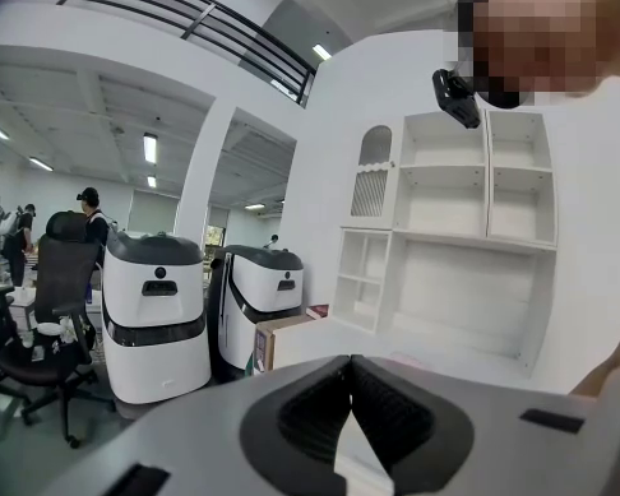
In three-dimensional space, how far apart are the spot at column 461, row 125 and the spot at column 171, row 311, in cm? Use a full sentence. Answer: The real-world distance between the spot at column 461, row 125 and the spot at column 171, row 311 is approximately 172.4 cm.
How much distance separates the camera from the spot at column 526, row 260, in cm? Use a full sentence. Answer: The spot at column 526, row 260 lies at roughly 55.9 cm from the camera.
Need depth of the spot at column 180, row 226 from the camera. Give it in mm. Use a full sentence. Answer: In camera coordinates, the spot at column 180, row 226 has a depth of 1499 mm.
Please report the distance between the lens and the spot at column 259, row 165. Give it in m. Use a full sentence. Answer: Along the camera's viewing axis, the spot at column 259, row 165 is 3.294 m out.
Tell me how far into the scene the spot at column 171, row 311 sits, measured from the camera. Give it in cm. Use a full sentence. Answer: The spot at column 171, row 311 appears at a camera distance of 83.8 cm.
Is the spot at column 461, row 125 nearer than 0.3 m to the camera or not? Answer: no
